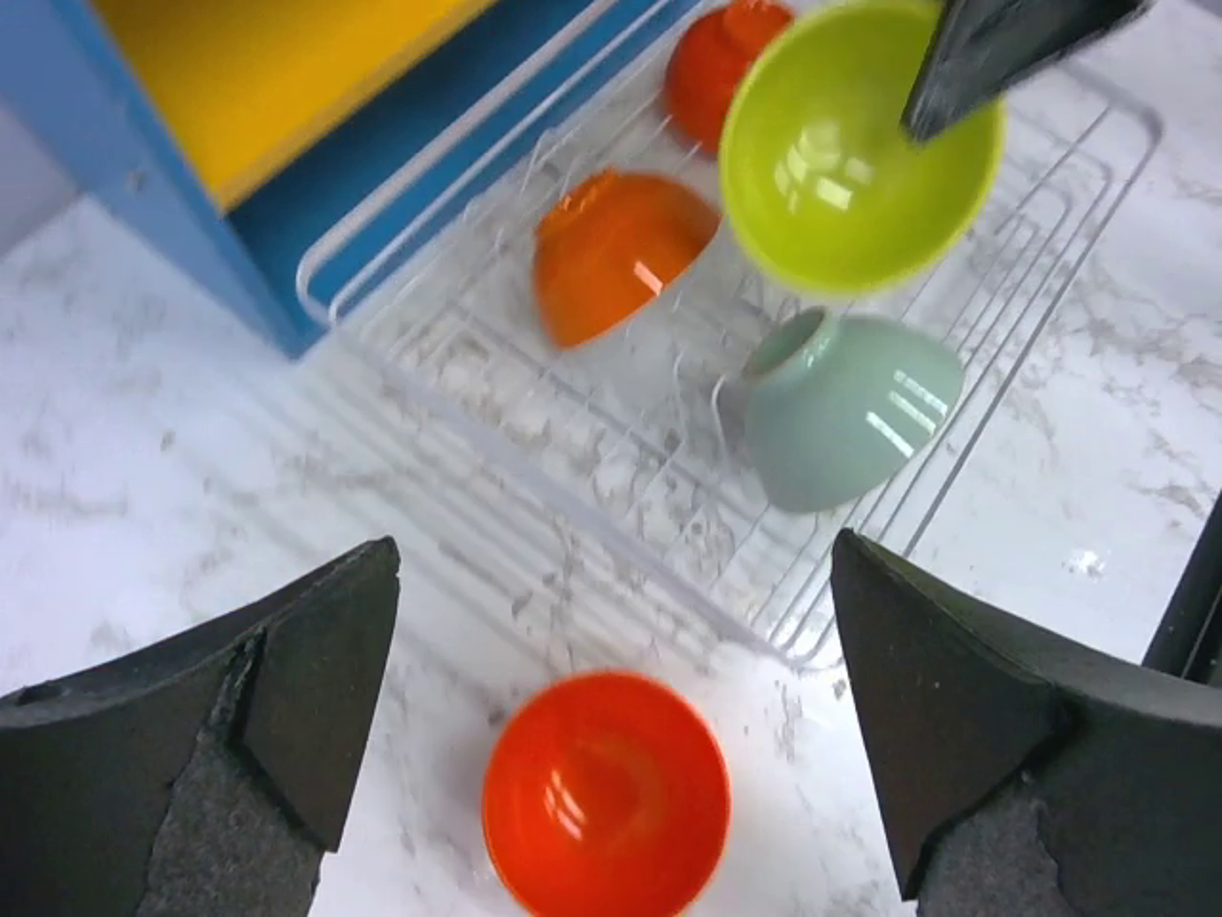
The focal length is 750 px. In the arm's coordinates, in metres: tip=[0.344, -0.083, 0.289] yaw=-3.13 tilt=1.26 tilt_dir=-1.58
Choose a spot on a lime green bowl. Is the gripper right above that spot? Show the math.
Lime green bowl: at (837, 205)
Going straight down, the gripper lands at: (601, 672)
Error right in the picture: about 0.098 m
Error up in the picture: about 0.180 m
Picture right, in the arm's axes = (cos(yaw), sin(yaw)) = (cos(-3.13), sin(-3.13)) = (-1.000, -0.012)
Picture up, in the arm's axes = (-sin(yaw), cos(yaw)) = (0.012, -1.000)
Move = error right * picture right + error up * picture up = 0.098 * (-1.000, -0.012) + 0.180 * (0.012, -1.000) = (-0.096, -0.181) m
Goal = tip + move = (0.344, -0.083) + (-0.096, -0.181) = (0.248, -0.264) m
Distance to move = sqrt((-0.096)^2 + (-0.181)^2) = 0.205 m
Lined up (within 0.02 m)? 0.205 >= 0.02, so no
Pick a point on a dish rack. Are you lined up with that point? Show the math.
Dish rack: at (646, 472)
Going straight down, the gripper lands at: (601, 672)
Error right in the picture: about 0.027 m
Error up in the picture: about 0.122 m
Picture right, in the arm's axes = (cos(yaw), sin(yaw)) = (cos(-3.13), sin(-3.13)) = (-1.000, -0.012)
Picture up, in the arm's axes = (-sin(yaw), cos(yaw)) = (0.012, -1.000)
Move = error right * picture right + error up * picture up = 0.027 * (-1.000, -0.012) + 0.122 * (0.012, -1.000) = (-0.026, -0.122) m
Goal = tip + move = (0.344, -0.083) + (-0.026, -0.122) = (0.318, -0.205) m
Distance to move = sqrt((-0.026)^2 + (-0.122)^2) = 0.125 m
Lined up (within 0.02 m)? 0.125 >= 0.02, so no
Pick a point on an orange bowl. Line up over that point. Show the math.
Orange bowl: at (608, 782)
Going straight down, the gripper lands at: (601, 672)
Error right in the picture: about 0.003 m
Error up in the picture: about -0.049 m
Picture right, in the arm's axes = (cos(yaw), sin(yaw)) = (cos(-3.13), sin(-3.13)) = (-1.000, -0.012)
Picture up, in the arm's axes = (-sin(yaw), cos(yaw)) = (0.012, -1.000)
Move = error right * picture right + error up * picture up = 0.003 * (-1.000, -0.012) + (-0.049) * (0.012, -1.000) = (-0.004, 0.049) m
Goal = tip + move = (0.344, -0.083) + (-0.004, 0.049) = (0.340, -0.034) m
Distance to move = sqrt((-0.004)^2 + 0.049^2) = 0.049 m
Lined up before moving (within 0.02 m)? 0.049 >= 0.02, so no
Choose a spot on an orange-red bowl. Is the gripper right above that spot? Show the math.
Orange-red bowl: at (722, 42)
Going straight down, the gripper lands at: (601, 672)
Error right in the picture: about 0.075 m
Error up in the picture: about 0.385 m
Picture right, in the arm's axes = (cos(yaw), sin(yaw)) = (cos(-3.13), sin(-3.13)) = (-1.000, -0.012)
Picture up, in the arm's axes = (-sin(yaw), cos(yaw)) = (0.012, -1.000)
Move = error right * picture right + error up * picture up = 0.075 * (-1.000, -0.012) + 0.385 * (0.012, -1.000) = (-0.070, -0.386) m
Goal = tip + move = (0.344, -0.083) + (-0.070, -0.386) = (0.274, -0.469) m
Distance to move = sqrt((-0.070)^2 + (-0.386)^2) = 0.392 m
Lined up (within 0.02 m)? 0.392 >= 0.02, so no
